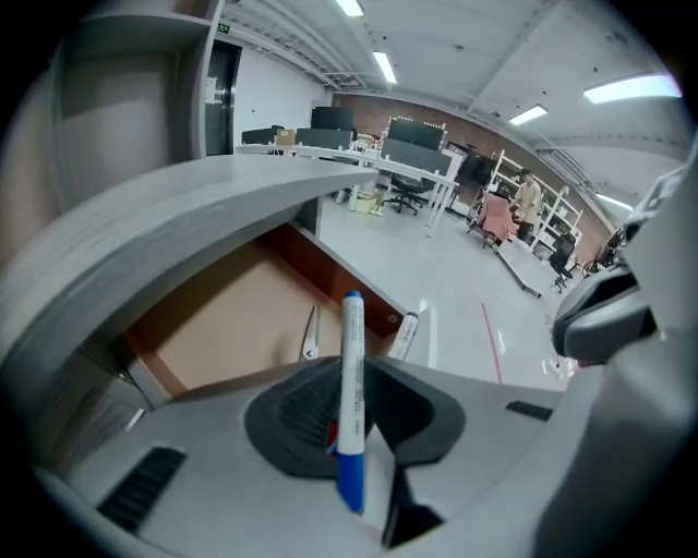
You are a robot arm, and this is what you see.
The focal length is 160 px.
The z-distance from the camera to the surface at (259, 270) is 0.17 m.
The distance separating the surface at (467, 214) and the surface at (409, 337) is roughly 4.92 m.
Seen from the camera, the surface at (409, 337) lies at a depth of 0.17 m.
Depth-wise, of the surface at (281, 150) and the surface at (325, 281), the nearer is the surface at (325, 281).
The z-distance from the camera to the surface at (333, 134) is 1.67 m.
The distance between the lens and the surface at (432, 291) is 1.27 m.
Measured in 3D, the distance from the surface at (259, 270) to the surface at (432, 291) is 1.36 m.
